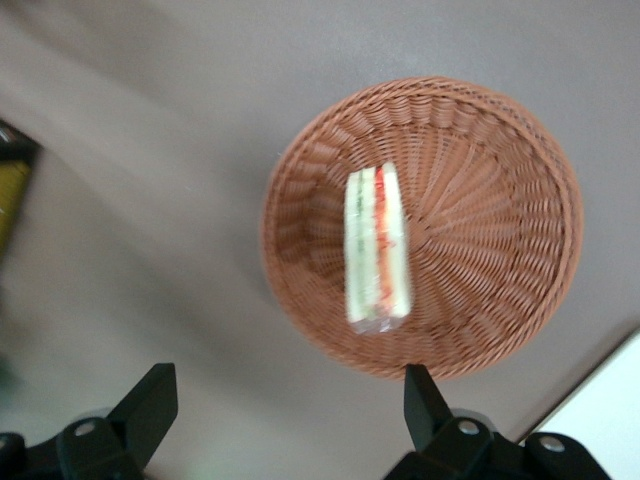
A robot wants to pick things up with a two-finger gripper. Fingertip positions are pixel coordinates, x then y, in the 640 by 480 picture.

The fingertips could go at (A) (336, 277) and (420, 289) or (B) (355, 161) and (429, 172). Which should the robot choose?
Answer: A

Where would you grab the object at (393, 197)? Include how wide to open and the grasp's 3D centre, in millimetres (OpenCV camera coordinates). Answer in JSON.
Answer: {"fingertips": [[326, 266], [429, 264]], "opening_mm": 88, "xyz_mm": [47, 18, 334]}

